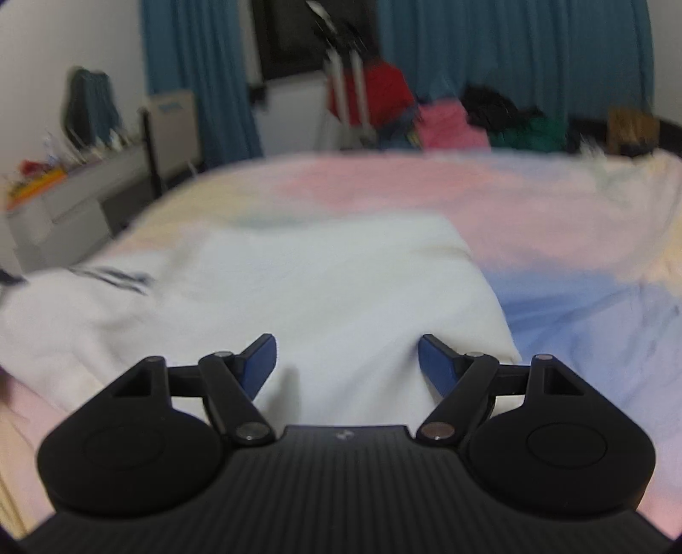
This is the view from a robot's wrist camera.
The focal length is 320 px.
[INFO] camera range to the point at (197, 91): 170 cm
[INFO] the point at (273, 215) or the point at (456, 162) in front: the point at (273, 215)
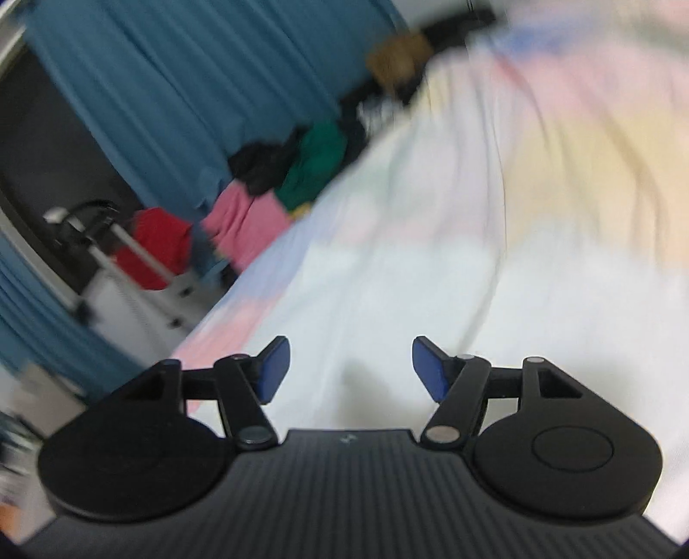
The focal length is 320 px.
[INFO] camera range to the point at (373, 309): 28 cm
[INFO] the point at (208, 356) or the point at (94, 130) in front: the point at (208, 356)
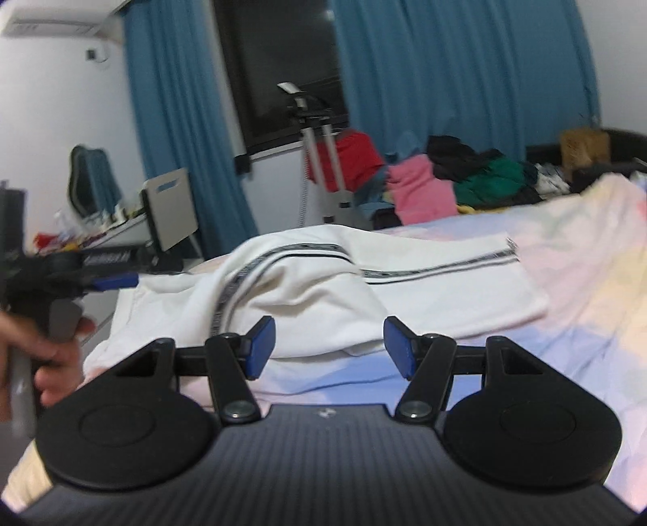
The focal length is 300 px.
[INFO] camera range to the point at (544, 172): 128 cm
[INFO] the point at (297, 189) or the point at (337, 55) in front: the point at (337, 55)
